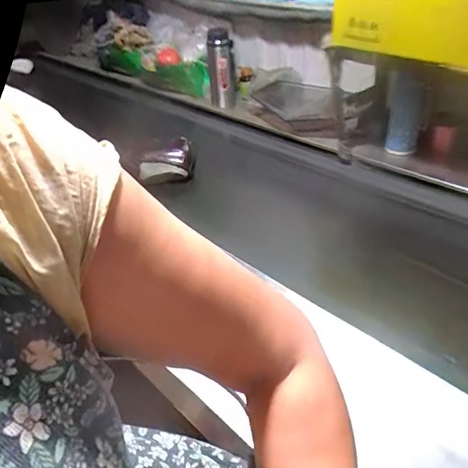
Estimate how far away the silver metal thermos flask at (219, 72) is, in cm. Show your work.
Edges: (218, 26), (225, 108)
Physical span: about 23.4 cm
Span in pixels = sqrt((225 - 218)^2 + (108 - 26)^2) = 82 px
Focal length: about 430 px
Distance from the camera = focal length * physical span / span in pixels = 430 * 23.4 / 82 = 122.7 cm
